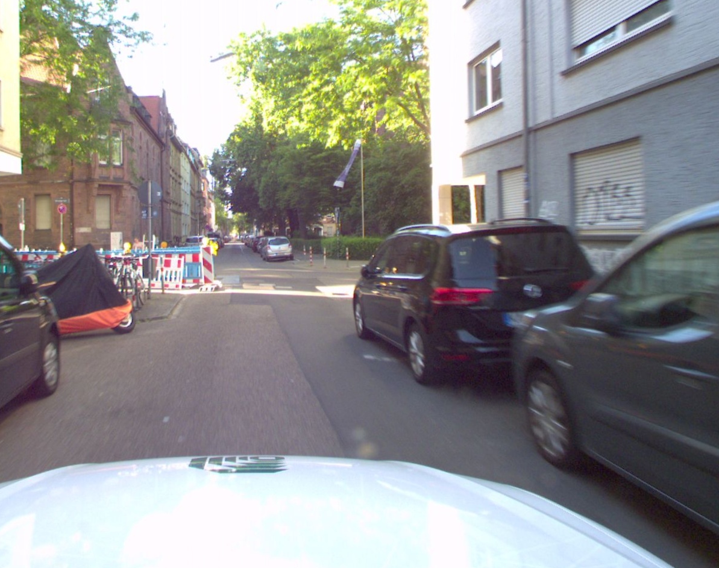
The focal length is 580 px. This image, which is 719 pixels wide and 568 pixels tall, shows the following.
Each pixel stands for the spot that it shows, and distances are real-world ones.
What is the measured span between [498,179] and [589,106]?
3.54 metres

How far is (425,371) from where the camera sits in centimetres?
626

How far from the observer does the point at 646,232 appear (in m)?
3.40

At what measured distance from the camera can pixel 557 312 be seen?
13.8 feet

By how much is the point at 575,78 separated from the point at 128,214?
1091 inches

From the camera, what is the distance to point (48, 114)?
21.9 m

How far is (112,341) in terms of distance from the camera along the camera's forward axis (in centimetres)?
832

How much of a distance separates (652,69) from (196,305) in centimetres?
904

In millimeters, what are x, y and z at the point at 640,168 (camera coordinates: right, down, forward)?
(3801, -1659, 9245)

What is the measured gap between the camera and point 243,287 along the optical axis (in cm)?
1661

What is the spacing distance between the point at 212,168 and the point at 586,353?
2808 inches

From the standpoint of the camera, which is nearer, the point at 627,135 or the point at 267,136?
the point at 627,135

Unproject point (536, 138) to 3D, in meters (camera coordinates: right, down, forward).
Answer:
(3.13, -2.72, 11.74)

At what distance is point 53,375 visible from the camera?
5469mm

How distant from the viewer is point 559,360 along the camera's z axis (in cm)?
407

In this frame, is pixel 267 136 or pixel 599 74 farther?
pixel 267 136

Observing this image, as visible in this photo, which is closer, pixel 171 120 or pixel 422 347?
pixel 422 347

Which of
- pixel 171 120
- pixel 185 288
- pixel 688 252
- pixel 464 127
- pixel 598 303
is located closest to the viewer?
pixel 688 252

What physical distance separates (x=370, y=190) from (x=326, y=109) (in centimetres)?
1167

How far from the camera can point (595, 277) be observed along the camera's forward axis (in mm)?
3755

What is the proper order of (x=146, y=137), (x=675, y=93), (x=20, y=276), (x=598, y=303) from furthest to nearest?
(x=146, y=137) > (x=675, y=93) > (x=20, y=276) > (x=598, y=303)

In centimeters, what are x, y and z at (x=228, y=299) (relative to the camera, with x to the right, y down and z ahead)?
(-318, 36, 1367)

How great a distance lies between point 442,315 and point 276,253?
29.3 m
